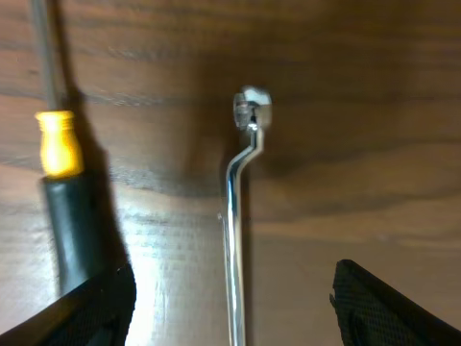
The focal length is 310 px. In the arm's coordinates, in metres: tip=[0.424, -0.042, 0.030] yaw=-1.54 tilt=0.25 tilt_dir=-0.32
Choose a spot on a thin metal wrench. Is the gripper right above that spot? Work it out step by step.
Thin metal wrench: pixel (252, 101)
Going straight down, the gripper lands at: (220, 232)
Gap right in the image ≈ 0.013 m
Gap up in the image ≈ 0.057 m
Image right, in the arm's axes = (cos(yaw), sin(yaw)) = (cos(-1.54), sin(-1.54)) = (0.031, -1.000)
Image up, in the arm's axes = (-sin(yaw), cos(yaw)) = (1.000, 0.031)
Move = gap right × image right + gap up × image up = 0.013 × (0.031, -1.000) + 0.057 × (1.000, 0.031) = (0.057, -0.011) m
Target = tip + move = (0.424, -0.042) + (0.057, -0.011) = (0.481, -0.053) m
Distance to move = √(0.057² + (-0.011)²) = 0.058 m
Lined up (within 0.02 m)? 0.058 ≥ 0.02, so no
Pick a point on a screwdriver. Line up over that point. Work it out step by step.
Screwdriver: pixel (74, 212)
Going straight down, the gripper lands at: (220, 232)
Gap right in the image ≈ -0.055 m
Gap up in the image ≈ 0.016 m
Image right, in the arm's axes = (cos(yaw), sin(yaw)) = (cos(-1.54), sin(-1.54)) = (0.031, -1.000)
Image up, in the arm's axes = (-sin(yaw), cos(yaw)) = (1.000, 0.031)
Move = gap right × image right + gap up × image up = -0.055 × (0.031, -1.000) + 0.016 × (1.000, 0.031) = (0.014, 0.055) m
Target = tip + move = (0.424, -0.042) + (0.014, 0.055) = (0.438, 0.013) m
Distance to move = √(0.014² + 0.055²) = 0.057 m
Lined up to begin with (within 0.02 m)? 0.057 ≥ 0.02, so no
